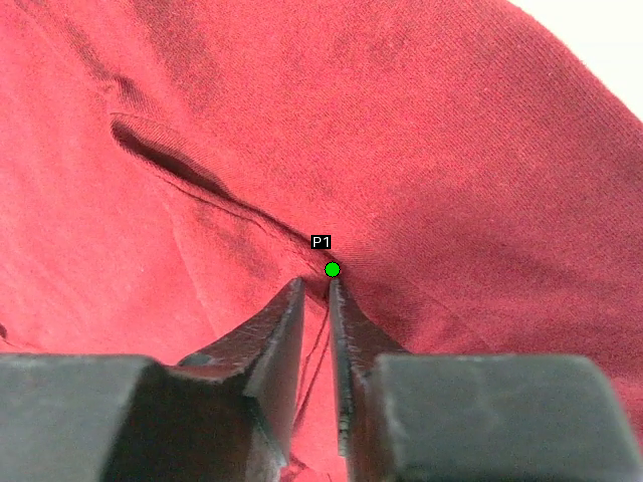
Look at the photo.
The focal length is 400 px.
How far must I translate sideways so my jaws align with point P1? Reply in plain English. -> Roughly 0.6 centimetres right.
